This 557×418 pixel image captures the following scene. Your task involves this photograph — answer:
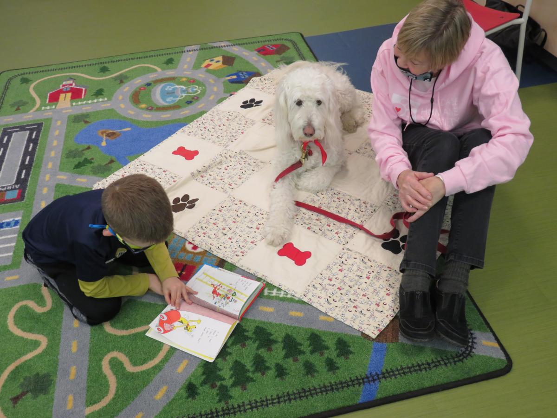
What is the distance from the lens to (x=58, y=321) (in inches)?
69.2

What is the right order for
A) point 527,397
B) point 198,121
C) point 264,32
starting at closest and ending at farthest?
point 527,397 < point 198,121 < point 264,32

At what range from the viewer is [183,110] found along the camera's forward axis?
2812mm

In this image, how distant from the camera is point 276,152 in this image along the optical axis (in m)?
2.25

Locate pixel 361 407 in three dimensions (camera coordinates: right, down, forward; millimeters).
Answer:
(282, 675, 1479)

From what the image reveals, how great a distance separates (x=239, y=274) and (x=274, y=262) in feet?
0.54

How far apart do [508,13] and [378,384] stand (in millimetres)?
2221

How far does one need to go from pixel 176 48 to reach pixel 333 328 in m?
2.66

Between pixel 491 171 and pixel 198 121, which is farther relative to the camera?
pixel 198 121

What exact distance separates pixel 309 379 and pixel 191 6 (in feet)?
12.1

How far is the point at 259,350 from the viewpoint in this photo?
1.63m

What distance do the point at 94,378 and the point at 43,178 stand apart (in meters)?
1.31

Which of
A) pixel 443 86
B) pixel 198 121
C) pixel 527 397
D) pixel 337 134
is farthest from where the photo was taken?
pixel 198 121

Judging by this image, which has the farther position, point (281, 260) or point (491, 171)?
point (281, 260)

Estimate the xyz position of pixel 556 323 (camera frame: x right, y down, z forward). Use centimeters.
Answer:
(106, 43, 165)

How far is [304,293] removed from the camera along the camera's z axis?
1.79 metres

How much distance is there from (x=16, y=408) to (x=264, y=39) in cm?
294

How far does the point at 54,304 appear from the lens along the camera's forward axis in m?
1.82

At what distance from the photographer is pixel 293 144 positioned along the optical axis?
2127 mm

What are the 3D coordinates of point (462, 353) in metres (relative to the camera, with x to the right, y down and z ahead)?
(0.67, 0.53, 1.59)

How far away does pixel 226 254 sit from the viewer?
1959mm

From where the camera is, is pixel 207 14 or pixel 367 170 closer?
pixel 367 170

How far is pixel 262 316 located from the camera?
175 cm
